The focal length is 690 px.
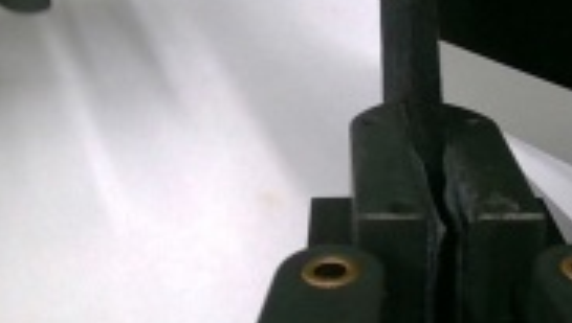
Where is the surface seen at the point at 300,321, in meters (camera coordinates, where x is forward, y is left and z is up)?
(0.064, -0.002, -0.015)

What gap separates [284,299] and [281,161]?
0.586ft

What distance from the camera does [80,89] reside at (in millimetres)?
312

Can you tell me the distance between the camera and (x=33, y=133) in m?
0.308

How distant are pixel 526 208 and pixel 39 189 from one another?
24.5 centimetres

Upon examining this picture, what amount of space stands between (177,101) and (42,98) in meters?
0.074

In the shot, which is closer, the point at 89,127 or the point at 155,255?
the point at 155,255

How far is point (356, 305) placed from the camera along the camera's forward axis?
6.5 centimetres

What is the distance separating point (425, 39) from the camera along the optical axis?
9.7cm

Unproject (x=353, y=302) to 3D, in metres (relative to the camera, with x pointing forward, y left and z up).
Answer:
(0.066, -0.007, -0.013)

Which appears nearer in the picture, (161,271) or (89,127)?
(161,271)

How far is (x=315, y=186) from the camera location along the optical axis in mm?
233

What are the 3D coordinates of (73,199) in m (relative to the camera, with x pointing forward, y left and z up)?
(0.276, 0.081, -0.014)

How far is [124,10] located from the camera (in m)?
0.333

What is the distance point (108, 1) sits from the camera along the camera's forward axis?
34.2 cm

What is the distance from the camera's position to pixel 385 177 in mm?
84

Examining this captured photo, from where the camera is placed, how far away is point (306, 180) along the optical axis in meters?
0.236

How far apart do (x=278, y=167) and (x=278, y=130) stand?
1.7 centimetres

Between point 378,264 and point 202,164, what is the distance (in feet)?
0.632

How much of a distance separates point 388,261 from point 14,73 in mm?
302
